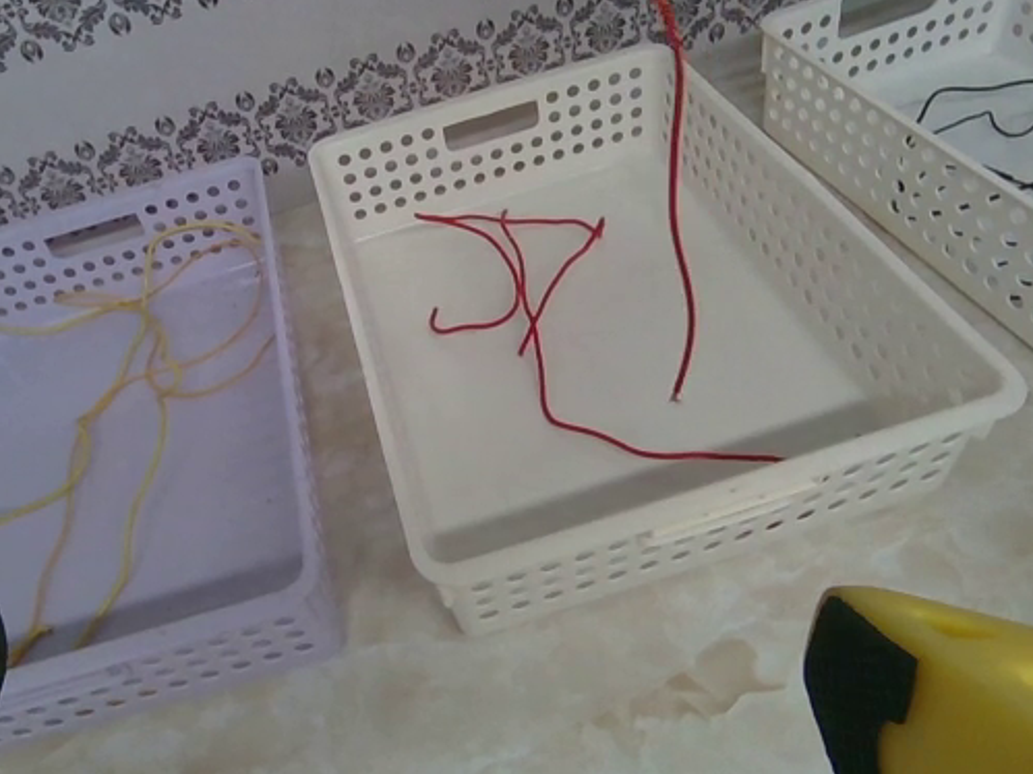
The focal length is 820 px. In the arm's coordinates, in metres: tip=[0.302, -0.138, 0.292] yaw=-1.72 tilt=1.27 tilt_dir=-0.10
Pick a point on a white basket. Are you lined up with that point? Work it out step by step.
White basket: at (835, 365)
Spot straight below the gripper: below the image
Gap right in the image ~ 0.192 m
Gap up in the image ~ 0.256 m
Image right, in the arm's axes = (cos(yaw), sin(yaw)) = (cos(-1.72), sin(-1.72)) = (-0.149, -0.989)
Image up, in the arm's axes = (-sin(yaw), cos(yaw)) = (0.989, -0.149)
Move = gap right * image right + gap up * image up = 0.192 * (-0.149, -0.989) + 0.256 * (0.989, -0.149) = (0.225, -0.228) m
Target = tip + move = (0.302, -0.138) + (0.225, -0.228) = (0.527, -0.366) m
Length of the move = sqrt(0.225**2 + (-0.228)**2) = 0.320 m
Lined up (within 0.02 m)? 0.320 >= 0.02, so no
